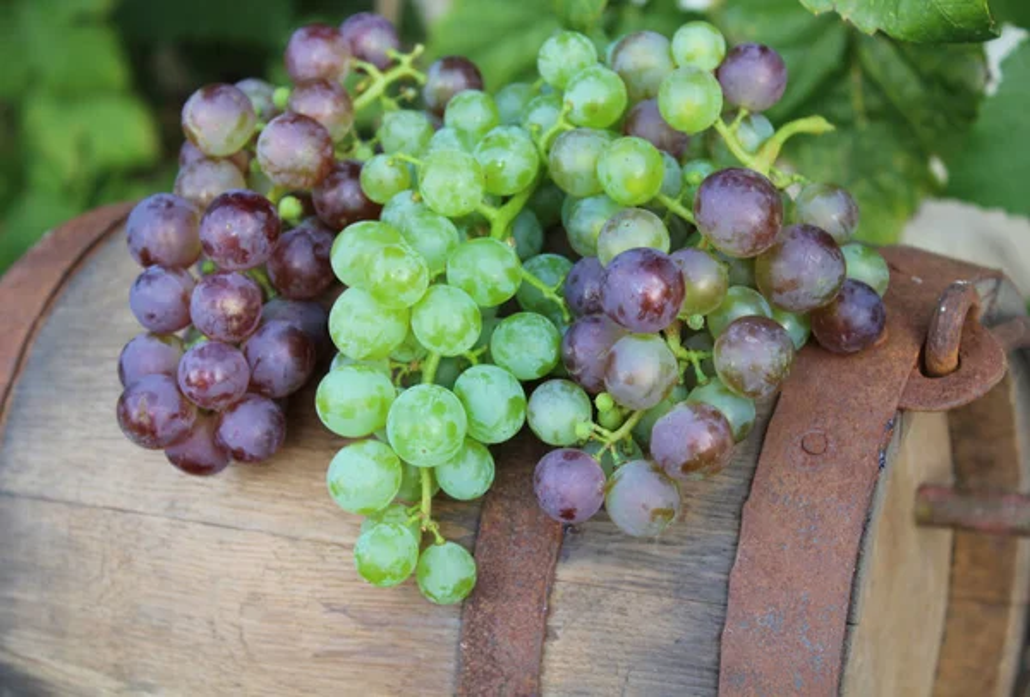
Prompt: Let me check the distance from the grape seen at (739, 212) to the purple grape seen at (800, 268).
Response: 1.9cm.

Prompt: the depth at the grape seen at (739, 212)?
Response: 30.1cm.

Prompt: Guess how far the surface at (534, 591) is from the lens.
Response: 31.7cm.

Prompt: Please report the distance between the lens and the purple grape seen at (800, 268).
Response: 30.9cm.

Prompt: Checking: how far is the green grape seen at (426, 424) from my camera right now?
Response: 29.5cm.

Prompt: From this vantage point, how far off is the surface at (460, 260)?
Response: 30.9cm.

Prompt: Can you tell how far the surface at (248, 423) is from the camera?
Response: 32.8cm.

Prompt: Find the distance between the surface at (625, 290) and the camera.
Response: 29.3cm.

